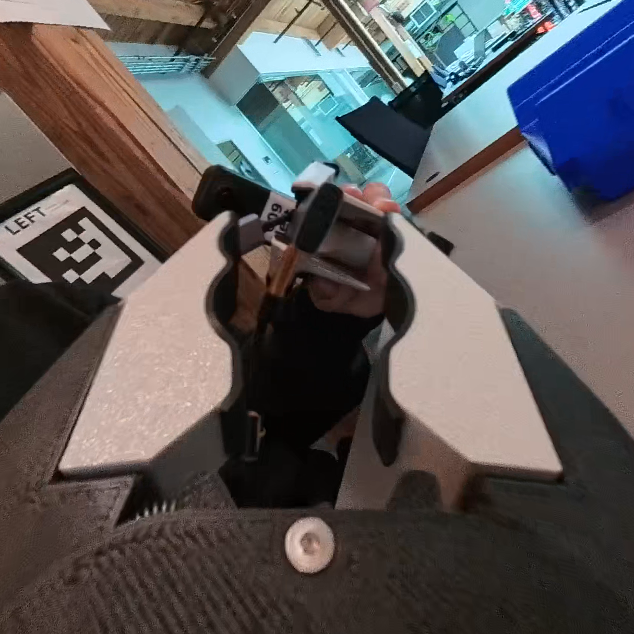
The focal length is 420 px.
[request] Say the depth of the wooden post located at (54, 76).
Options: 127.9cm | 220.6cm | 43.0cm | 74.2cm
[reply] 74.2cm
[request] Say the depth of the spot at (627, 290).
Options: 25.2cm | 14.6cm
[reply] 25.2cm
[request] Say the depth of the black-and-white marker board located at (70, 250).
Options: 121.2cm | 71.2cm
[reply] 71.2cm
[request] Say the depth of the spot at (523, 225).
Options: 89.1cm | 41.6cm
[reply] 41.6cm
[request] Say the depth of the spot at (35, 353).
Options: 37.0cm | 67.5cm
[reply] 37.0cm
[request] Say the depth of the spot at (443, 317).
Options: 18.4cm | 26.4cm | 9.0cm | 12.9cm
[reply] 9.0cm
